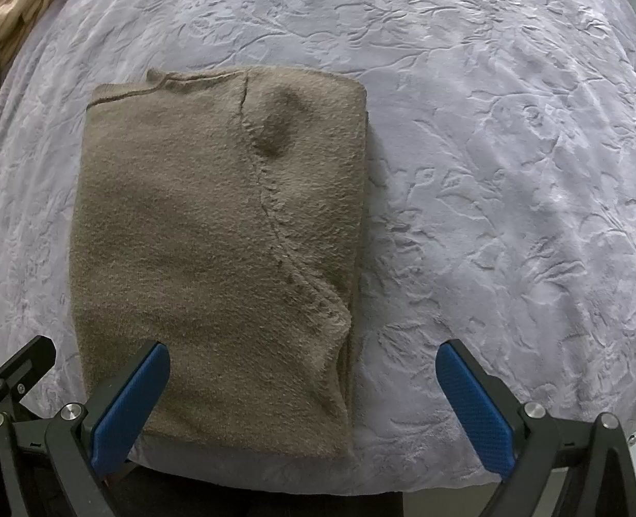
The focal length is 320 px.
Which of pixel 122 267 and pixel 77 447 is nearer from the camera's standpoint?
pixel 77 447

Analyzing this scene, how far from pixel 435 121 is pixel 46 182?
0.393 metres

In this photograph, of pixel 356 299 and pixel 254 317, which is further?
pixel 356 299

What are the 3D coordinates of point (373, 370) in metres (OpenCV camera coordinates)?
(0.035, 0.070, 0.188)

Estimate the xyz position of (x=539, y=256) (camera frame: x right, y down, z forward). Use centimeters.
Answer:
(15.1, 0.0, 17.7)

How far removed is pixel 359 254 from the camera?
0.645 feet

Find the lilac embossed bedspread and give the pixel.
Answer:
(516, 159)

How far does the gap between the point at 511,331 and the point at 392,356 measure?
81 millimetres

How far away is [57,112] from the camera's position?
25.1 centimetres

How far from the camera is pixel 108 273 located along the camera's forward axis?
158 millimetres

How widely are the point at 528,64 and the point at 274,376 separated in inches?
12.37

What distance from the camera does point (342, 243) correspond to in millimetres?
163

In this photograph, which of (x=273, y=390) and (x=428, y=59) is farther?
(x=428, y=59)

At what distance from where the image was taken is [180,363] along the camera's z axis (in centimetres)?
15.9

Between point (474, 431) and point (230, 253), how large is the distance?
14.0 centimetres

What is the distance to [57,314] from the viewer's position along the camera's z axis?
0.767ft

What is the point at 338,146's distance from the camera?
166 mm

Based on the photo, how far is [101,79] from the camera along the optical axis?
0.797 ft
